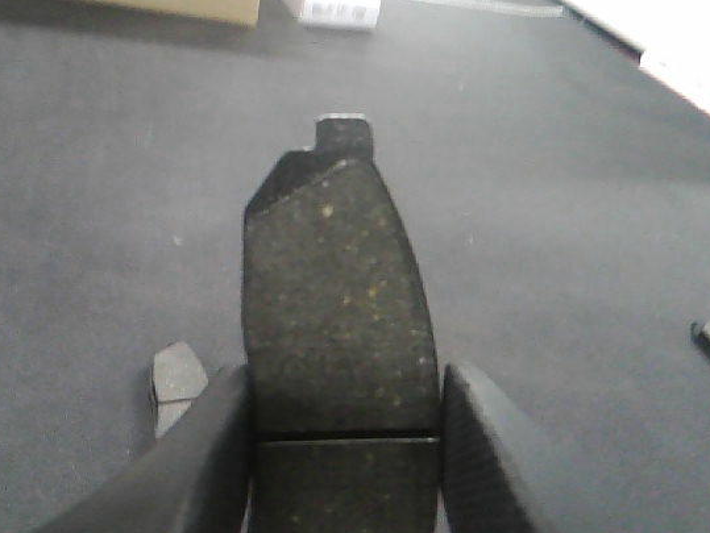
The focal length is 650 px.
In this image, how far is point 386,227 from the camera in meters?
0.132

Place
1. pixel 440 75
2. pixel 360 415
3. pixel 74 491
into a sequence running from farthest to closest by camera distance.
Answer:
1. pixel 440 75
2. pixel 74 491
3. pixel 360 415

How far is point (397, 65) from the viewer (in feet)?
3.226

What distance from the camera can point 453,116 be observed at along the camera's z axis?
871 millimetres

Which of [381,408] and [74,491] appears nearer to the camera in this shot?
[381,408]

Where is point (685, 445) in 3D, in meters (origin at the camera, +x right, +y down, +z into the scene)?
(0.237, 0.128, 0.477)

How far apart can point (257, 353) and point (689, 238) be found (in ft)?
2.387

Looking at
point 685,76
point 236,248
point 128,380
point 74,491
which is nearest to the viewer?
point 74,491

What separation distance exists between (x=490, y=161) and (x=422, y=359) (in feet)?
2.280

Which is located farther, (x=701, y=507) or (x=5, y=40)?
(x=5, y=40)

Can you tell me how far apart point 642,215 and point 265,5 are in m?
0.685

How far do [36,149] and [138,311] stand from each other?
237mm

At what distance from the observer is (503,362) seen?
0.503m

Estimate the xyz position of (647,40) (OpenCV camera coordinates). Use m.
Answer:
(0.585, -0.454, 1.299)

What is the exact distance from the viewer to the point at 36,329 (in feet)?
1.416

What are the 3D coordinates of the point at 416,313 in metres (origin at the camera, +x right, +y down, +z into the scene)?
(0.012, 0.009, 0.127)

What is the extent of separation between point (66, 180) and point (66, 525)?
554mm

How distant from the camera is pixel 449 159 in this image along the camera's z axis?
76.2cm

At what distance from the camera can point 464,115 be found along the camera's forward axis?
88.3 centimetres

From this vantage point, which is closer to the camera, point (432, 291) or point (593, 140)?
point (432, 291)

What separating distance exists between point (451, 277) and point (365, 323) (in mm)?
461

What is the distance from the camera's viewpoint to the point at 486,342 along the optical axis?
0.517 meters

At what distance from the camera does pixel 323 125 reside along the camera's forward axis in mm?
137
